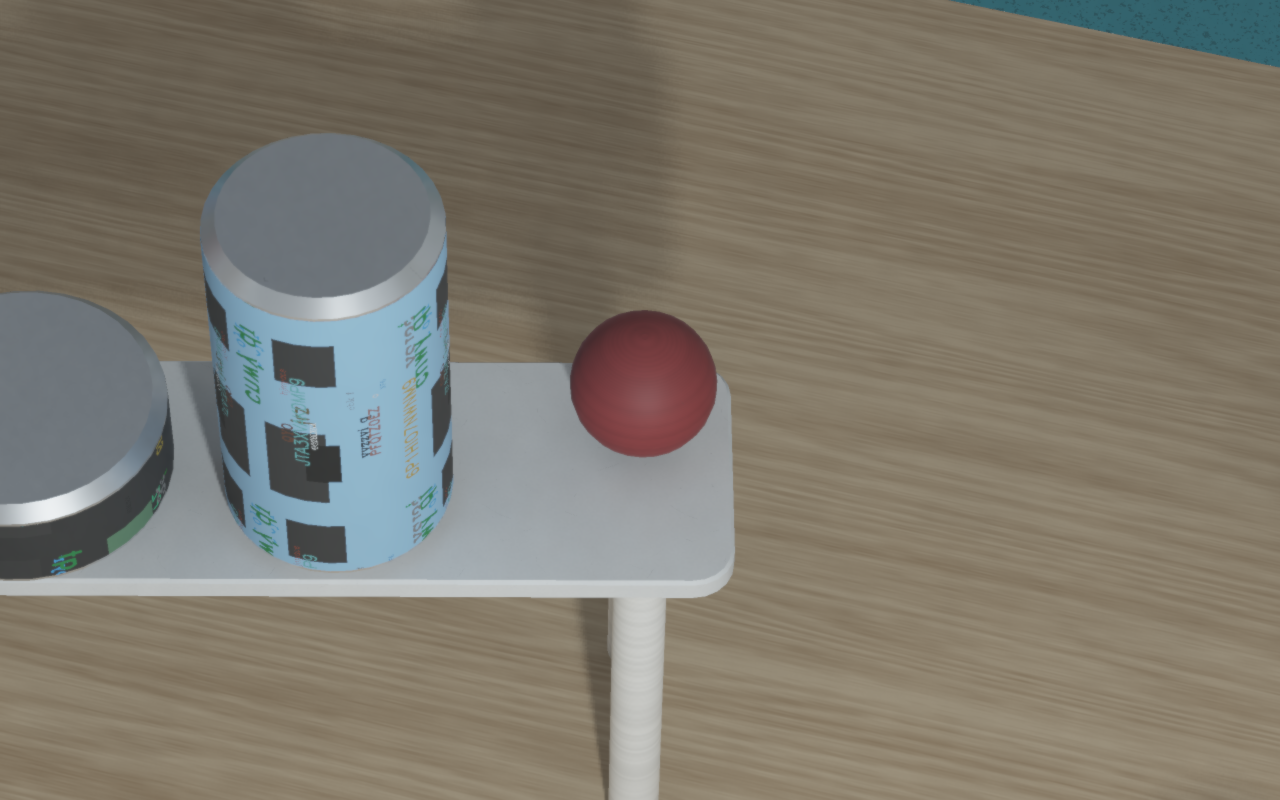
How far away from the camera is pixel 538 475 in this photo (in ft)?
4.053

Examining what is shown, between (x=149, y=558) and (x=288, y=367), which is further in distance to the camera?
(x=149, y=558)

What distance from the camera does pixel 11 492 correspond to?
1.185 metres

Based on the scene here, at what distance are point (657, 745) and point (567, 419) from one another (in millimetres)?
109

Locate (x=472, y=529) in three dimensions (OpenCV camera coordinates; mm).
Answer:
(-48, 37, 1223)

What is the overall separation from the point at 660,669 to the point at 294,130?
0.330m

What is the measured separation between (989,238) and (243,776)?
334 millimetres

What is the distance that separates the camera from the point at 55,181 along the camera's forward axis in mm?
1485

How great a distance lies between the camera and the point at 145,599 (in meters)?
1.374

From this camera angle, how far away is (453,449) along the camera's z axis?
1.241 meters

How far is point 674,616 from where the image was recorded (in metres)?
1.374

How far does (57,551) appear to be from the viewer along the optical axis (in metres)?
1.196

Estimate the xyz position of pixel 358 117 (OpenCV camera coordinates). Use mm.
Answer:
(-100, -100, 1506)

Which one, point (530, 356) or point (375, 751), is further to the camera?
point (530, 356)

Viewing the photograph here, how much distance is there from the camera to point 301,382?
1140 mm

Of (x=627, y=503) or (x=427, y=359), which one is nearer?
(x=427, y=359)

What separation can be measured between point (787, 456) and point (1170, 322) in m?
0.146
